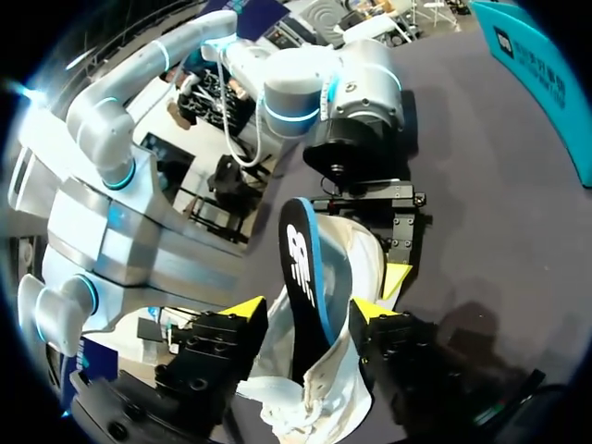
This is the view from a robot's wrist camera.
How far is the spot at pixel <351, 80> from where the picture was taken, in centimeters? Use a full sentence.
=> The camera is separated from the spot at pixel <351, 80> by 19 cm.
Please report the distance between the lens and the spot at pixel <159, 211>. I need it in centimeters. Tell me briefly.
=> The spot at pixel <159, 211> sits 50 cm from the camera.
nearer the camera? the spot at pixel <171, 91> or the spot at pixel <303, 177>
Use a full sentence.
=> Of the spot at pixel <171, 91> and the spot at pixel <303, 177>, the lower depth value goes to the spot at pixel <303, 177>.
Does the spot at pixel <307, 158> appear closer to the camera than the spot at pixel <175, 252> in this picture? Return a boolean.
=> True
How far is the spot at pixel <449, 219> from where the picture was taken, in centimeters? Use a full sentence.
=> From the lens, the spot at pixel <449, 219> is about 17 cm away.
